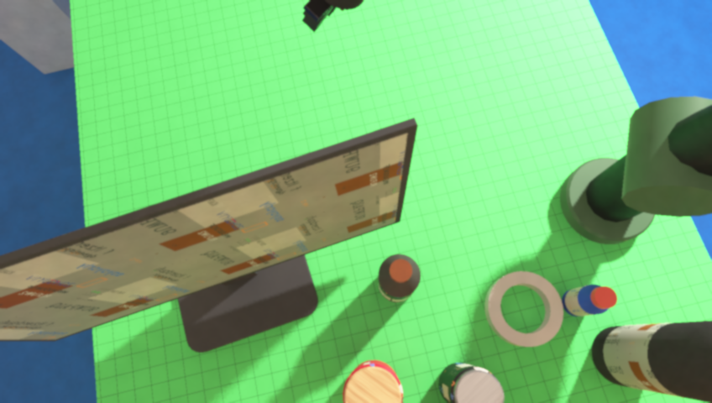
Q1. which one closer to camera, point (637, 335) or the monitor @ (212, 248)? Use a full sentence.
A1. Point (637, 335) and the monitor @ (212, 248) differ in depth, and the closer of them is the monitor @ (212, 248).

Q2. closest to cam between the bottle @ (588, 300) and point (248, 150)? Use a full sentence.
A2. In the comparison between the bottle @ (588, 300) and point (248, 150), the closer to the camera is the bottle @ (588, 300).

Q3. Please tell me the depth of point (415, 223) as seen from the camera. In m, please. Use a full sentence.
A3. The estimated depth of point (415, 223) from the camera is 0.784 meters.

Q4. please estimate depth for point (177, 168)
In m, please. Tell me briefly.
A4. Point (177, 168) is at a depth of 0.834 meters.

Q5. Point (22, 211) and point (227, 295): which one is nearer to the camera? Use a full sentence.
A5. Between point (227, 295) and point (22, 211), the nearer to the camera turns out to be point (227, 295).

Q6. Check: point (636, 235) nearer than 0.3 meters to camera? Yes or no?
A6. No

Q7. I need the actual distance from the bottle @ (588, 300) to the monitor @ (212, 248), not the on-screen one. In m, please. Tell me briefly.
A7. Straight-line distance, the bottle @ (588, 300) to the monitor @ (212, 248): 0.516 meters.

